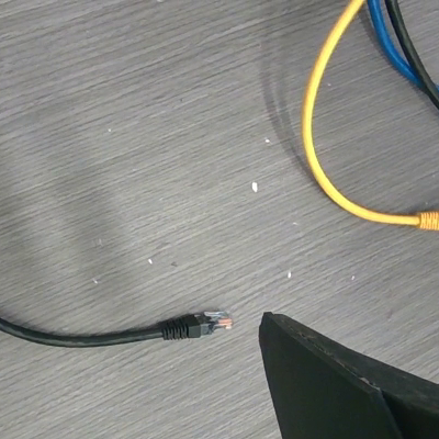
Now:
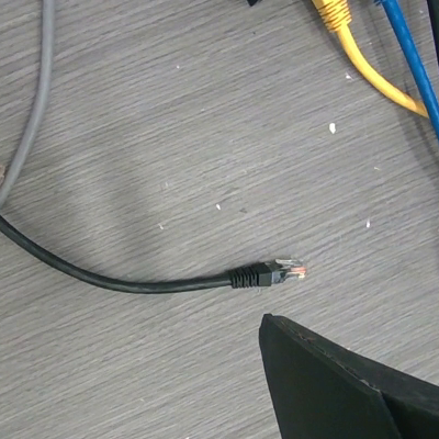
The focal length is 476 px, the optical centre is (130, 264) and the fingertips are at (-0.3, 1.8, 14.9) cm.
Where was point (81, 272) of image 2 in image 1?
[15, 328]
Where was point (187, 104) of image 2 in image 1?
[119, 165]
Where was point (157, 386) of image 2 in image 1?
[93, 436]
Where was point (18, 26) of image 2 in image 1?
out of view
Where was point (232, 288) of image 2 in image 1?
[163, 339]
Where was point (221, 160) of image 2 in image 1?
[152, 217]
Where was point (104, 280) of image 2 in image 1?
[38, 335]
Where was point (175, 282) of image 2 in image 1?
[108, 335]
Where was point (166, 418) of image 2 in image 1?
out of view
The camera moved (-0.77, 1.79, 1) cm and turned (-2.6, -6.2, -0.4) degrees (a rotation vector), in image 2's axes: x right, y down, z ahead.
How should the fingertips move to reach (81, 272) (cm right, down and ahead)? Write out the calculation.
Match in image 1: (15, 328)
Lens distortion: small
With the camera's turn undone = (15, 328) rotated by (2.6, 6.2, 0.4) degrees = (68, 304)
Disparity in y = 304 - 272 = 32 px
Pixels from centre = 304 - 264 = 40 px
Depth = (focal length * move down - pixels from centre * move ahead) / disparity = (476 * 1.79 - 40 * 1) / 32 = (852.04 - 40) / 32 = 812.04 / 32 = 25.4 cm
Right of the camera = (x - centre x) * depth / focal length = (81 - 130) * 25.4 / 476 = -2.6 cm
Down from the camera = (y - centre y) * depth / focal length = (272 - 264) * 25.4 / 476 = 0.4 cm
From the fingertips = (right, down, depth) - fingertips = (-2.6, 0.4, 25.4) - (-0.3, 1.8, 14.9) = (-2.3, -1.4, 10.5) cm
Between the fingers? no
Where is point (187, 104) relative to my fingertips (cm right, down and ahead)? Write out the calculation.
Match in image 1: (119, 165)
Lens distortion: small
With the camera's turn undone = (119, 165) rotated by (2.6, 6.2, 0.4) degrees = (172, 142)
Disparity in y = 142 - 104 = 38 px
Pixels from centre = 142 - 264 = -122 px
Depth = (focal length * move down - pixels from centre * move ahead) / disparity = (476 * 1.79 - (-122) * 1) / 38 = (852.04 - (-122)) / 38 = 974.04 / 38 = 25.6 cm
Right of the camera = (x - centre x) * depth / focal length = (187 - 130) * 25.6 / 476 = 3.1 cm
Down from the camera = (y - centre y) * depth / focal length = (104 - 264) * 25.6 / 476 = -8.6 cm
From the fingertips = (right, down, depth) - fingertips = (3.1, -8.6, 25.6) - (-0.3, 1.8, 14.9) = (3.4, -10.4, 10.7) cm
Between the fingers? no
